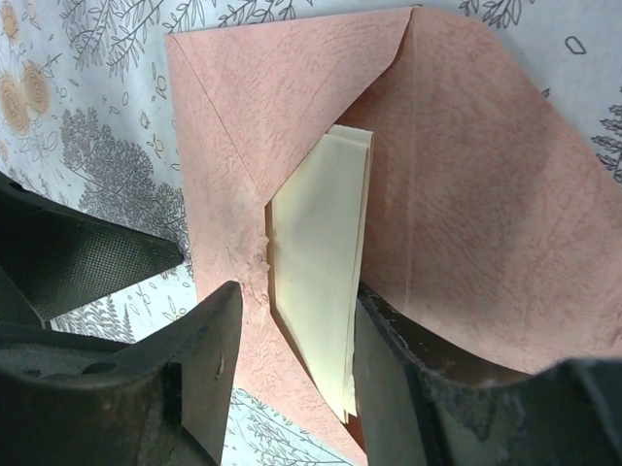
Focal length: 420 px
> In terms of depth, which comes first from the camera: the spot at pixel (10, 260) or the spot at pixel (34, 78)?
the spot at pixel (10, 260)
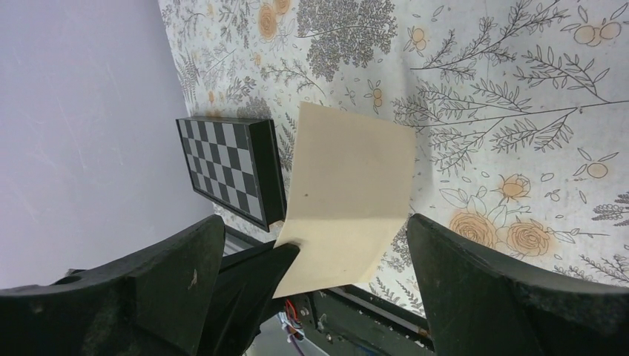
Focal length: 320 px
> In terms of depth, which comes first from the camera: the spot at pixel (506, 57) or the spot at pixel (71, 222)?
the spot at pixel (506, 57)
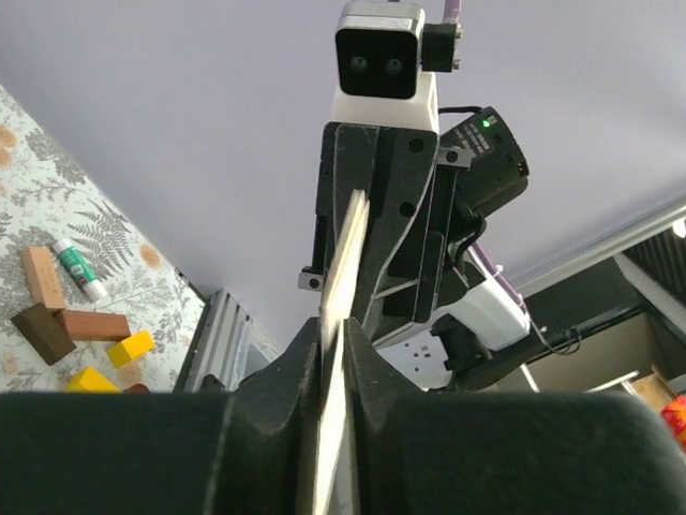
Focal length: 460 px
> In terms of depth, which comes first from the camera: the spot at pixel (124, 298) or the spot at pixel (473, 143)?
the spot at pixel (473, 143)
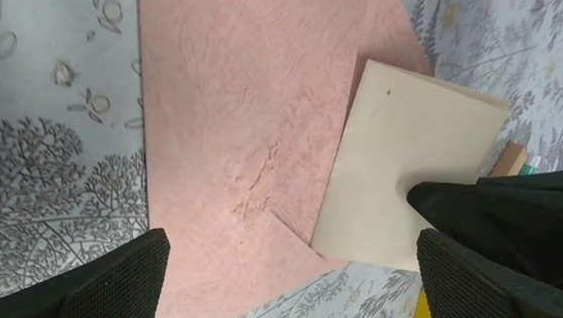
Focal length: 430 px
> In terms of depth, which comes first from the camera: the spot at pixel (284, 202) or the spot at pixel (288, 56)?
the spot at pixel (288, 56)
